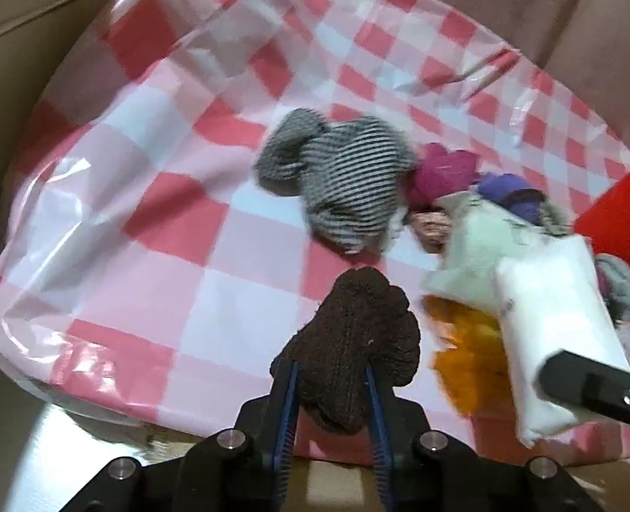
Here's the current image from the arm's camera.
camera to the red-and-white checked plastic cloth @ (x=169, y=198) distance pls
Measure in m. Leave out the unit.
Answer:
0.211
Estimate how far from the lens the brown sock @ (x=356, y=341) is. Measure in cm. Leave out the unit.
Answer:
11.8
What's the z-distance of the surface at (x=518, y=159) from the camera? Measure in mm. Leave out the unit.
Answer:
541
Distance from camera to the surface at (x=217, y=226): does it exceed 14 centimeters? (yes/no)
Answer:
Yes.
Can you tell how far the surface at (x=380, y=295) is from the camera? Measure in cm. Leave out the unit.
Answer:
12.8
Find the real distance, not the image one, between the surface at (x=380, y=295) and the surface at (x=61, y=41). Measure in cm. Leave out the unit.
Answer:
26.2
